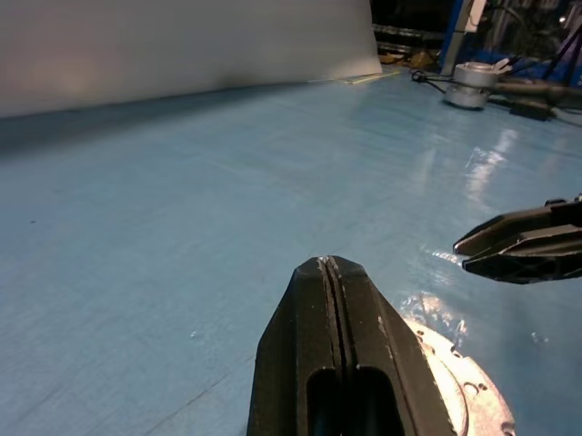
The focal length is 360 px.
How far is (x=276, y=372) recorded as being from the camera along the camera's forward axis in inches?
2.54

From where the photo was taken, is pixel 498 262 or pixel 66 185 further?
pixel 66 185

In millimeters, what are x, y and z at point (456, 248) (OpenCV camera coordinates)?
(86, 12, 189)

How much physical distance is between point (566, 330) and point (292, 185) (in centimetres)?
23.5

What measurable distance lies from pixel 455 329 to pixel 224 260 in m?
0.152

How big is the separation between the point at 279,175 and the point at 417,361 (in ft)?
0.999

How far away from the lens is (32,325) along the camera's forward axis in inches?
7.34

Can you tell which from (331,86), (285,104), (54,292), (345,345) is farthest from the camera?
(331,86)

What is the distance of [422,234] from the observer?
296 millimetres

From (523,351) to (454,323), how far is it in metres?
0.039

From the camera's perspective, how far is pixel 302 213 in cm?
30.4

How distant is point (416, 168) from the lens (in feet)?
1.341

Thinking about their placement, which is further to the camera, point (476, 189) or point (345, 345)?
point (476, 189)

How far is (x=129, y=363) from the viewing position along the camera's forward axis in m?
0.175

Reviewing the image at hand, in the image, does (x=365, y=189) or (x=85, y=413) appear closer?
(x=85, y=413)

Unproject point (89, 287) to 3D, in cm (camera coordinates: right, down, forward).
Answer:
(-12.3, 3.7, 21.3)

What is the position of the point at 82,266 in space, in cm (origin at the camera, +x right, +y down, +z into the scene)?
(-13.5, 2.6, 22.6)

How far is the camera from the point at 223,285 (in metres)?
0.226

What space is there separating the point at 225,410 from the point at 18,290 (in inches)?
5.65

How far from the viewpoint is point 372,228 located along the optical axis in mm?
296

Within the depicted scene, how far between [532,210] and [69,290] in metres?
0.257

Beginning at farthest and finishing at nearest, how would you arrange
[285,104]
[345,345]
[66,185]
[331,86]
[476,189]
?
1. [331,86]
2. [285,104]
3. [476,189]
4. [66,185]
5. [345,345]

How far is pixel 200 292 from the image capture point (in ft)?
0.719
